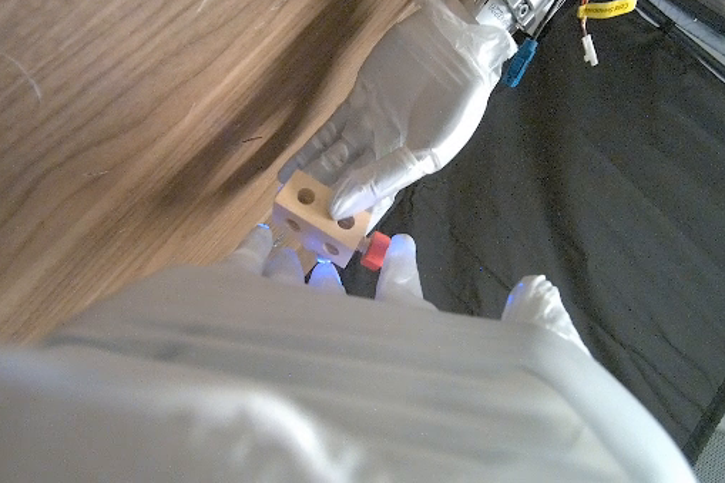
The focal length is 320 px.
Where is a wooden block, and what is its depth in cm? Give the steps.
Pixel: (305, 197)
Endpoints: (278, 193), (357, 243)
Span in the image = √((357 − 278)² + (243 − 193)²) = 93 px
True span ≈ 6.6 cm
Depth = focal length × true span ÷ span in the image = 320 × 6.6 ÷ 93 = 22.7 cm
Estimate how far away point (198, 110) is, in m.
0.210
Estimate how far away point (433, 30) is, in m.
0.223
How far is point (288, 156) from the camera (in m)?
0.332
